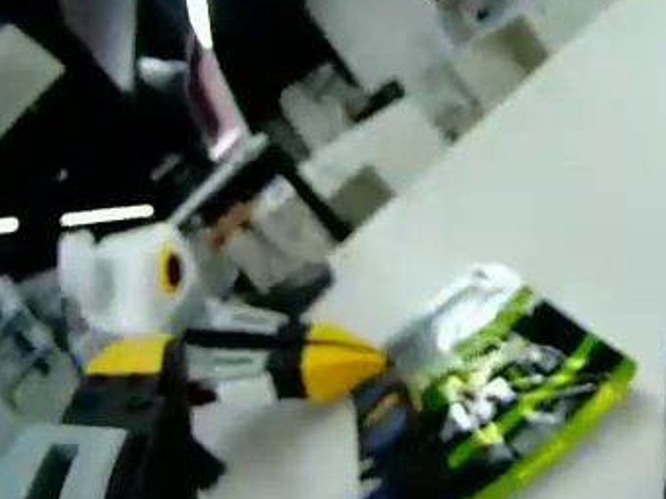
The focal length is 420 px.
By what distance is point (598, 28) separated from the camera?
509 millimetres

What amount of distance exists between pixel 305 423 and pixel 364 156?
1875mm

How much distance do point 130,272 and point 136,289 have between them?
1.0cm

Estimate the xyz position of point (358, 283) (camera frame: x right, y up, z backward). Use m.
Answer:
(0.023, -0.032, -0.392)

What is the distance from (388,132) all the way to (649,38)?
5.730ft

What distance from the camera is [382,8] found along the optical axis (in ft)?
12.39

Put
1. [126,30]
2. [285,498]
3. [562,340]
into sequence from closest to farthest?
[562,340], [285,498], [126,30]

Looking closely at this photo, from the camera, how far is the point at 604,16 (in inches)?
21.57

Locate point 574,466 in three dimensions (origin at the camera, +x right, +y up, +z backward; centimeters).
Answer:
(7.0, -7.5, -10.6)

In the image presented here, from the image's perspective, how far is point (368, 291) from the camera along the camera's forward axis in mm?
358

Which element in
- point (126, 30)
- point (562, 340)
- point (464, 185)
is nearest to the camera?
point (562, 340)

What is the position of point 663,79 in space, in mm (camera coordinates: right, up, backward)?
(258, 126, -233)

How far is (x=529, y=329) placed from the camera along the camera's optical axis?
0.554 feet

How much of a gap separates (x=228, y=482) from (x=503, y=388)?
0.21 meters

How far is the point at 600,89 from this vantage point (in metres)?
0.32

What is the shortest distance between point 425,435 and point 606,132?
9.77 inches

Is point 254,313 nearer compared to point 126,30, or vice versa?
point 254,313

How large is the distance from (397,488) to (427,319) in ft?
0.37

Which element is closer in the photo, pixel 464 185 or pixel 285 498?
pixel 285 498

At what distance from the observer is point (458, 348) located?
198 millimetres

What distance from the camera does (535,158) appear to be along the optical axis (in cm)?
32.0

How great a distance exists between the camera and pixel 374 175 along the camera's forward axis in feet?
6.48

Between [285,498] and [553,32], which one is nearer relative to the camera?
[285,498]
